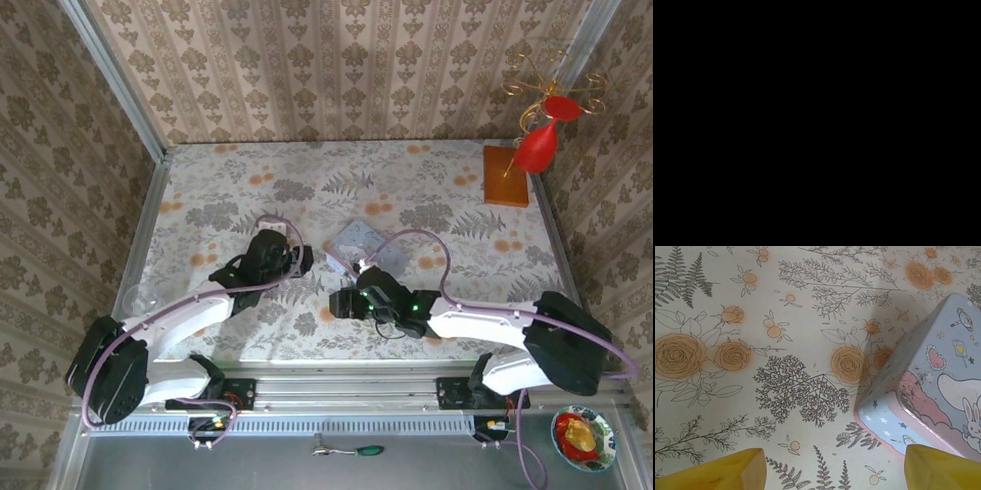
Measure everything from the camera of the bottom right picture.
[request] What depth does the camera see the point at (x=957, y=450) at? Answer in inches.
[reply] 6.0
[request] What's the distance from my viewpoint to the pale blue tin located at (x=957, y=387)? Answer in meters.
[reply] 0.172
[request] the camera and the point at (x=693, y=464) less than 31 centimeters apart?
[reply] Yep
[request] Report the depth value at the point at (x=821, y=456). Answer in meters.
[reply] 0.204
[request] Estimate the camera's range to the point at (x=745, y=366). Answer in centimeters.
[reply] 21.3
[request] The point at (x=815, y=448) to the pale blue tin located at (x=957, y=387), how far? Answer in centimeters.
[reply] 11.8
